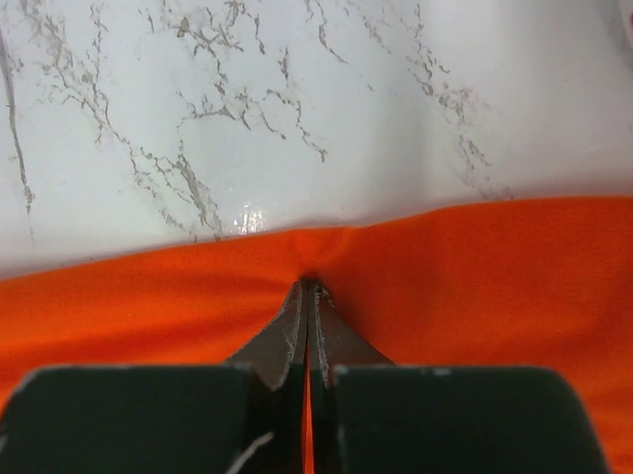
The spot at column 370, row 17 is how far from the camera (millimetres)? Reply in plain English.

Close to 132 mm.

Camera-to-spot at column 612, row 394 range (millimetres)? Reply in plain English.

The depth is 132 mm.

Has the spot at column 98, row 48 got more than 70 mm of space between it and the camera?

yes

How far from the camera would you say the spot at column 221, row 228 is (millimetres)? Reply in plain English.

The depth is 156 mm.

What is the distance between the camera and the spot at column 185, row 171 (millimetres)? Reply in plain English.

I'd estimate 154 mm.

